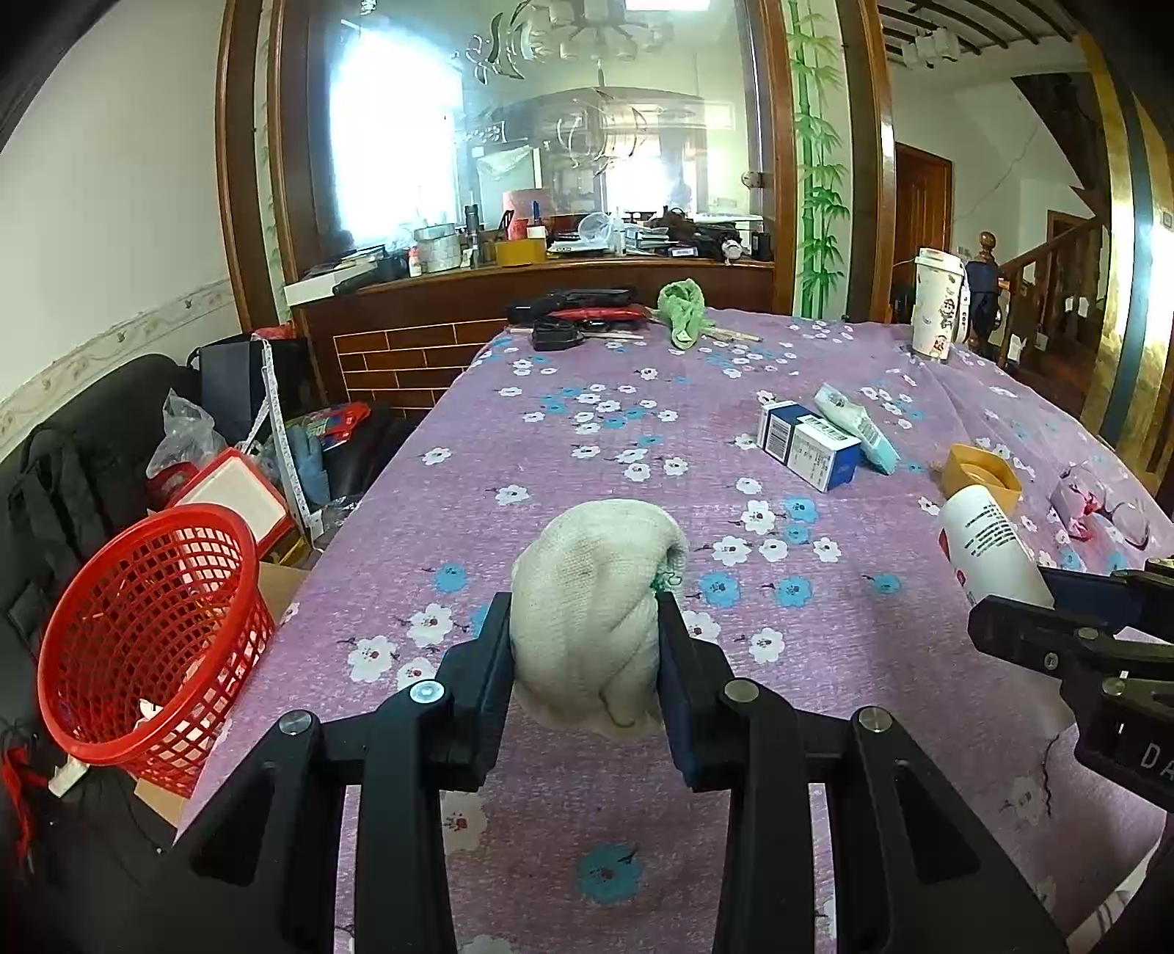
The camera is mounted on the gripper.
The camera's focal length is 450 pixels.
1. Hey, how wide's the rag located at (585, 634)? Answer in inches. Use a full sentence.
Width-wise, the rag located at (585, 634) comes in at 1.3 inches.
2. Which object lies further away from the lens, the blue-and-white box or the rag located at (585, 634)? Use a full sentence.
Between the blue-and-white box and the rag located at (585, 634), the one lying at greater depth is the blue-and-white box.
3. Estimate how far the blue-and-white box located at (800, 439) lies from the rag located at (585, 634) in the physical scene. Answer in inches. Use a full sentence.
The actual distance between the rag located at (585, 634) and the blue-and-white box located at (800, 439) is close to 10.4 inches.
